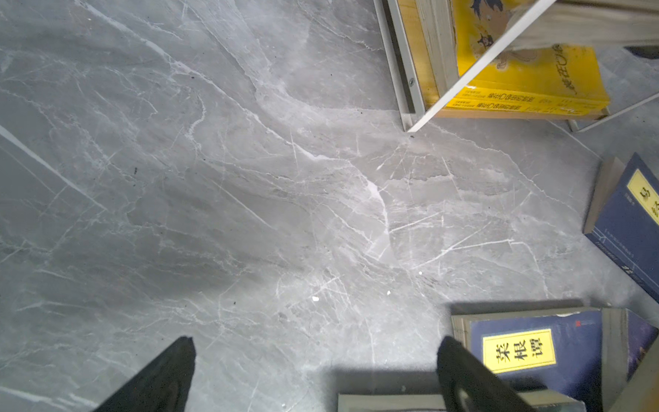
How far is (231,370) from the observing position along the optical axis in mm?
179

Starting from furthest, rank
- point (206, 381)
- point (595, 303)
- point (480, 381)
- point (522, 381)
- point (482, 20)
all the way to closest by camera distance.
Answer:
point (595, 303) > point (482, 20) > point (522, 381) > point (206, 381) > point (480, 381)

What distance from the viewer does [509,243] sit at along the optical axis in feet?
0.949

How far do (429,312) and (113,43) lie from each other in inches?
14.57

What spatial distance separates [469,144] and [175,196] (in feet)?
1.061

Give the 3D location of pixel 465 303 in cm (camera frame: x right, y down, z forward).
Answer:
(13.5, 9.1, 25.3)

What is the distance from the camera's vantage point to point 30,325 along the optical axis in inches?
5.97

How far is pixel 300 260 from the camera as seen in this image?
0.215 m

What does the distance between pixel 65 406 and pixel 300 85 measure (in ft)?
0.974

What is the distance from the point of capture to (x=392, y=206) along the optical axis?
0.840ft

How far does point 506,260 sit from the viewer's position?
0.282m

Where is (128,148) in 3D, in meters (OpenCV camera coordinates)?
(-0.166, -0.044, 0.196)

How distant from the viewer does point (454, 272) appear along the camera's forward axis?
0.258 meters

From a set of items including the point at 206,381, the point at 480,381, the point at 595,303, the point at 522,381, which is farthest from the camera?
the point at 595,303

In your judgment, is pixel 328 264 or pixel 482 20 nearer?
pixel 328 264

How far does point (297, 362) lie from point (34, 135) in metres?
0.262

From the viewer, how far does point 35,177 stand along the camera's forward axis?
173 millimetres

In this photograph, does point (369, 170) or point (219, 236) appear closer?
point (219, 236)

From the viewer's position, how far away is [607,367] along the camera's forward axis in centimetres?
26.8

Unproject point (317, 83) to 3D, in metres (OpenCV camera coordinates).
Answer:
(-0.014, -0.123, 0.268)

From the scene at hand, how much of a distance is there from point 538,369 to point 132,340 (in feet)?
1.149

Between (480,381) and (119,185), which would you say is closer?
(480,381)

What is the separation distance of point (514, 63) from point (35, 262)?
1.445 feet
